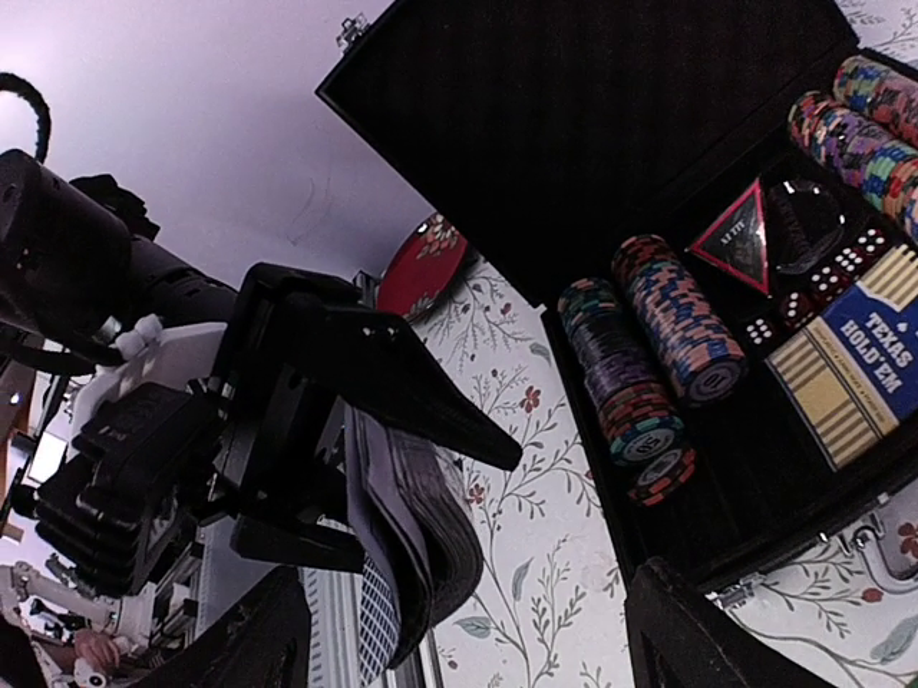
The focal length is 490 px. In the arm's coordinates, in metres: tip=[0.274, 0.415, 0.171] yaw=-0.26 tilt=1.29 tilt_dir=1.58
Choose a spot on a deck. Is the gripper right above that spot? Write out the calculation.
Deck: pixel (418, 538)
Where the gripper would land: (714, 621)
Offset right in the image ≈ -0.012 m
Offset up in the image ≈ 0.015 m
Image right, in the arm's axes = (cos(yaw), sin(yaw)) = (cos(-0.26), sin(-0.26)) = (0.966, -0.257)
Image up, in the arm's axes = (-sin(yaw), cos(yaw)) = (0.257, 0.966)
Move = offset right * image right + offset up * image up = -0.012 * (0.966, -0.257) + 0.015 * (0.257, 0.966) = (-0.008, 0.018) m
New position = tip + move = (0.274, 0.415) + (-0.008, 0.018) = (0.266, 0.433) m
Distance to move = sqrt((-0.008)^2 + 0.018^2) = 0.01970 m
Lined up (within 0.02 m)? 0.01970 < 0.02, so yes
